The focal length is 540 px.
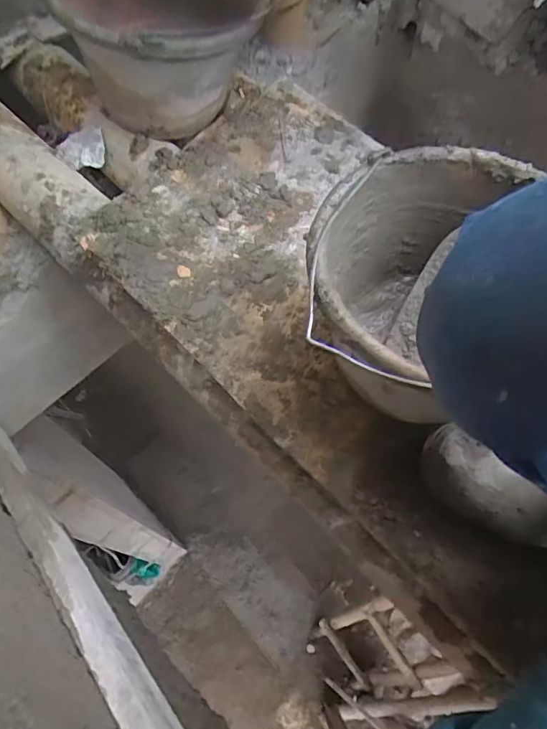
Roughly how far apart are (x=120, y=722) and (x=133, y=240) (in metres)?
0.475

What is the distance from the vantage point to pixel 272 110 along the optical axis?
2.280 feet

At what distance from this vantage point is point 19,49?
719 mm

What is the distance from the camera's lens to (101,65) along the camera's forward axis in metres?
0.582

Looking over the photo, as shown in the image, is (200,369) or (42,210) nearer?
(200,369)

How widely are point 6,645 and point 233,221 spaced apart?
47.1cm

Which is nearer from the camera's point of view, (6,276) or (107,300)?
(107,300)

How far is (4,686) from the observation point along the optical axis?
357mm

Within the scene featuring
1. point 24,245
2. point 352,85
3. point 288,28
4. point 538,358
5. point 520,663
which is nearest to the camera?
point 538,358

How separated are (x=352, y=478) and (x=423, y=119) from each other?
81.7 centimetres

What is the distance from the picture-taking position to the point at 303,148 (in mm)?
680

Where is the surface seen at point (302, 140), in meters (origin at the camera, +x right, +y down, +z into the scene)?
(0.036, -0.282, 0.683)

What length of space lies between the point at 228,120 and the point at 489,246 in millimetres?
598

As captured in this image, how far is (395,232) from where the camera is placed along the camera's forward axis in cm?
53.7

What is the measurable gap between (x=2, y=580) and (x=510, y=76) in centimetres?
103.0

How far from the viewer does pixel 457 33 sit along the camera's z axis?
0.909m

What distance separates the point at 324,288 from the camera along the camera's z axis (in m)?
0.404

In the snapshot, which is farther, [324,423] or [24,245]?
[24,245]

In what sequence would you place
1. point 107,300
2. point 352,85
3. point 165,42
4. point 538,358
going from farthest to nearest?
point 352,85
point 107,300
point 165,42
point 538,358

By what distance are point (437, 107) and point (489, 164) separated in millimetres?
640

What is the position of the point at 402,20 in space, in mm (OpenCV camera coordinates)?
(218, -586, 934)

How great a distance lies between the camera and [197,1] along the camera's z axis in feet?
2.150

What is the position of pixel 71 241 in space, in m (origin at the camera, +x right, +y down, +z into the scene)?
(-0.234, -0.143, 0.618)
